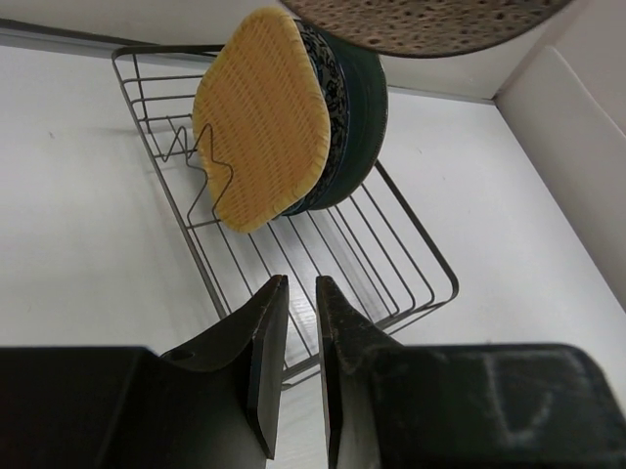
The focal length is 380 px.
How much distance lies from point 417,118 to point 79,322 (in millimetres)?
659

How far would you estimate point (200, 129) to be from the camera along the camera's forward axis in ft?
1.53

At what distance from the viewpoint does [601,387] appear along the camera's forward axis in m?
0.03

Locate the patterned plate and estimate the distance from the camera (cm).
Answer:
(332,79), 37.1 cm

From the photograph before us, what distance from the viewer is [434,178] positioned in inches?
26.64

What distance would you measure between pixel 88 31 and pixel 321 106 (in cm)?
45.8

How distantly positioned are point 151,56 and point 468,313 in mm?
614

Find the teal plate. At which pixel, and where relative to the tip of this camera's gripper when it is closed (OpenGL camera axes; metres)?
(371, 108), offset (0.062, 0.150, -0.239)

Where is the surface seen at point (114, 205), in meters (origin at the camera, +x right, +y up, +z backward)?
(-0.234, 0.040, -0.442)

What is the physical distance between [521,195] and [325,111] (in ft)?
1.90

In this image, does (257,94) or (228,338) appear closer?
(228,338)

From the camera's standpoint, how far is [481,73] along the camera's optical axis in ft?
2.81

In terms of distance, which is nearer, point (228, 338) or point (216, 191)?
point (228, 338)

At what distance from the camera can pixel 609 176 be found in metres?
0.73

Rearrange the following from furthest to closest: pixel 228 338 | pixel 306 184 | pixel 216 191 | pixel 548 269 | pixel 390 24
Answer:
pixel 548 269
pixel 216 191
pixel 306 184
pixel 390 24
pixel 228 338

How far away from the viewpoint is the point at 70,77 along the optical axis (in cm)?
51.3

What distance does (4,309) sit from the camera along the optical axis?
1.158 feet

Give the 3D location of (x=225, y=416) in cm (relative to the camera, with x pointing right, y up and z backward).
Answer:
(-1.4, -2.6, -5.7)

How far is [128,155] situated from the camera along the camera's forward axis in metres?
0.48
